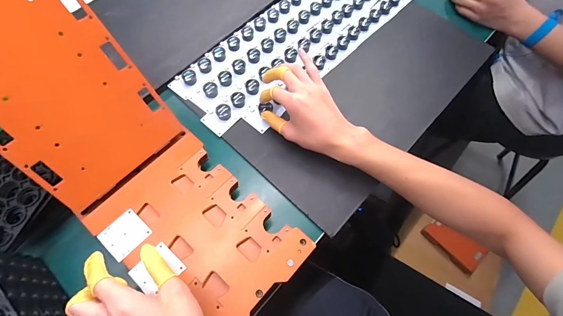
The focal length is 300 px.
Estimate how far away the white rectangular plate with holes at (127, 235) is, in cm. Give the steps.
Edges: (106, 250), (141, 218)
Physical size ≈ 5.5 cm
Size in the image = √((141 - 106)² + (250 - 218)²) = 47 px
Distance from the camera = focal length × physical size / size in the image = 300 × 5.5 / 47 = 35.1 cm
